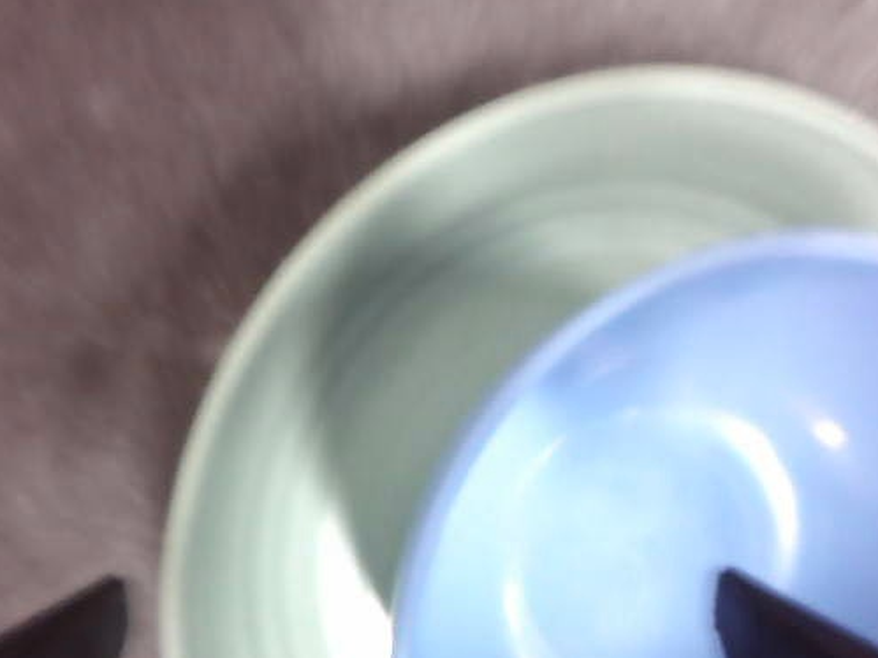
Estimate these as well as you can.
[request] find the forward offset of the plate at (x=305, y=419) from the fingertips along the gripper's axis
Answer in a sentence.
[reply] The remaining forward travel before the fingers are even with the plate at (x=305, y=419) is 4.2 cm.
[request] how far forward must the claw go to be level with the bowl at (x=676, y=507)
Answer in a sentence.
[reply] Measured along the approach axis, the fingertips are short of the bowl at (x=676, y=507) by 5.9 cm.
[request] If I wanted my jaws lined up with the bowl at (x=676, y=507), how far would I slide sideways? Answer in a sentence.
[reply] The lateral move that lines the hand up with the bowl at (x=676, y=507) is 5.7 cm right.
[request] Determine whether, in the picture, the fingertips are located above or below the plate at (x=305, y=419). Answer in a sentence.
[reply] The fingertips appear below the plate at (x=305, y=419) in the picture.
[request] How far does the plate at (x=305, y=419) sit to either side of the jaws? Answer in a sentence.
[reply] Measured left/right from the fingertips, the plate at (x=305, y=419) sits 2.5 cm left.
